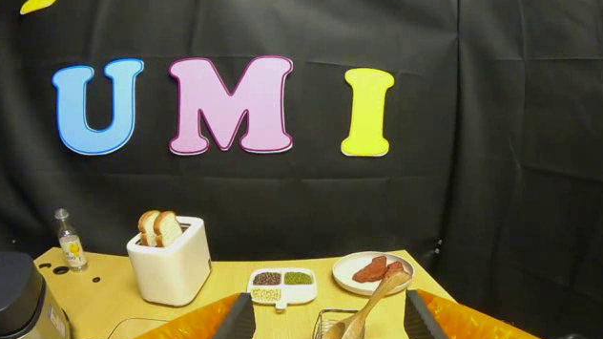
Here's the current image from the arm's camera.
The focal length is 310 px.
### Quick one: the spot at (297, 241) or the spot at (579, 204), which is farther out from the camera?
spot at (297, 241)

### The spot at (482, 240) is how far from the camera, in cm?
91

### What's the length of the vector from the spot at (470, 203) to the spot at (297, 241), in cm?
62

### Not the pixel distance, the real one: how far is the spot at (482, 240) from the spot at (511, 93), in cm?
58

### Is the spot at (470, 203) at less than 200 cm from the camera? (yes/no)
Yes

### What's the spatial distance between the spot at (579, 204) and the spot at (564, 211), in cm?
6

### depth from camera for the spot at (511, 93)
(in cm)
82

